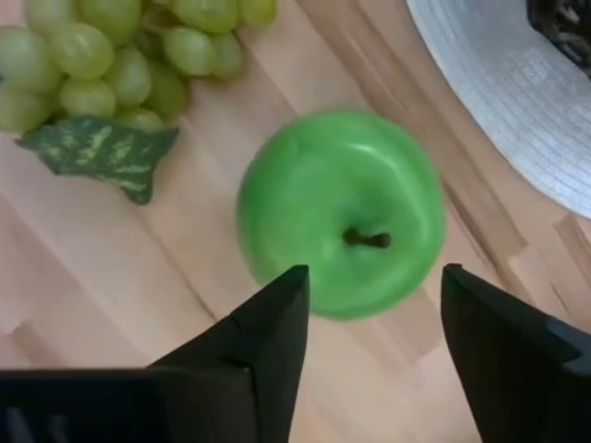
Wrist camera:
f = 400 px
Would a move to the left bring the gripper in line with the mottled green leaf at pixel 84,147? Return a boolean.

true

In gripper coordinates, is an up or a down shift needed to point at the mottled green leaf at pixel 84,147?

Move up.

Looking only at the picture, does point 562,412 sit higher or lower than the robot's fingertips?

In the picture, point 562,412 appears lower than the robot's fingertips.

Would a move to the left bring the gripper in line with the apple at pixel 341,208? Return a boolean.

true

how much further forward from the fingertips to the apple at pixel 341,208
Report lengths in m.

I'd say 0.032 m.

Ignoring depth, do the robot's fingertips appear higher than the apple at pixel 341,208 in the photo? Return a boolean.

False.

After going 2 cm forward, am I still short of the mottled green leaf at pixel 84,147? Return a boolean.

true

